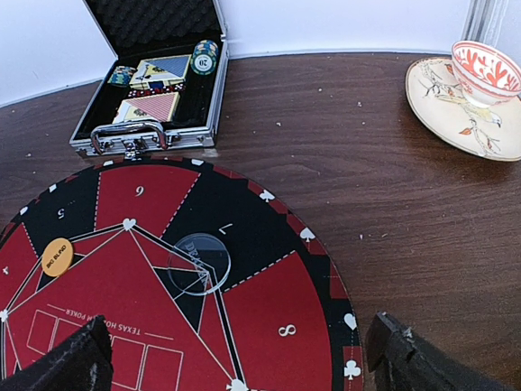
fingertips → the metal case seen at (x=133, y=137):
31.2 centimetres.
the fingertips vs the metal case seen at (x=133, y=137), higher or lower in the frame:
Lower.
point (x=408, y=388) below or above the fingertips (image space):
Below.
